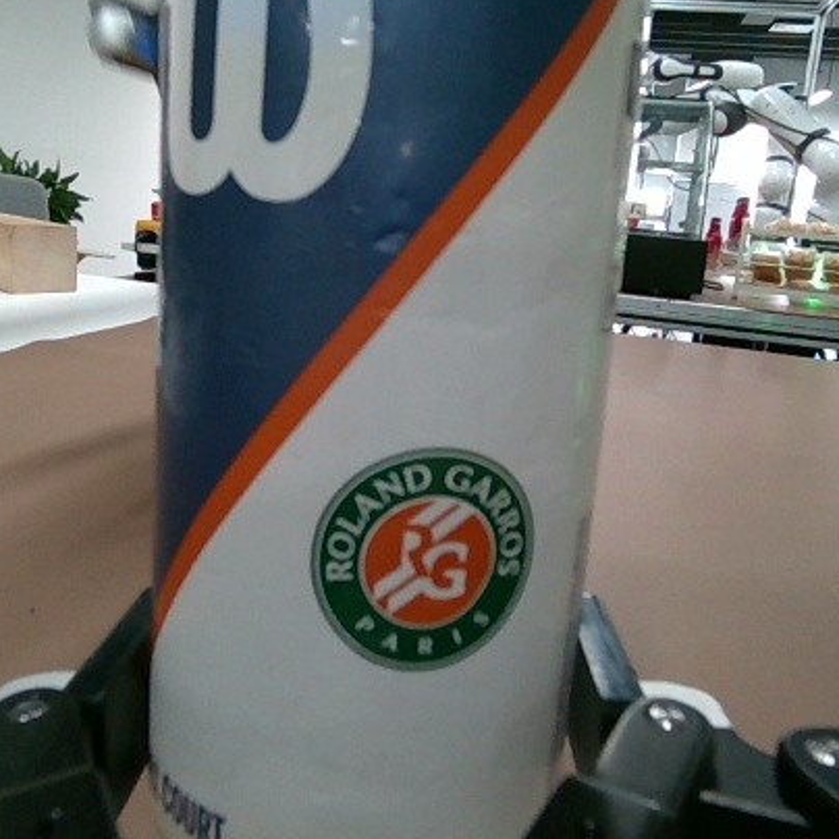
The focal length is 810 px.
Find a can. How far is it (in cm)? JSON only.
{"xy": [403, 19], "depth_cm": 8.8}
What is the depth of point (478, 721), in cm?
11.2
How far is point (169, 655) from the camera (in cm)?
11.7
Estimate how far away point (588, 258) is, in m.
0.105
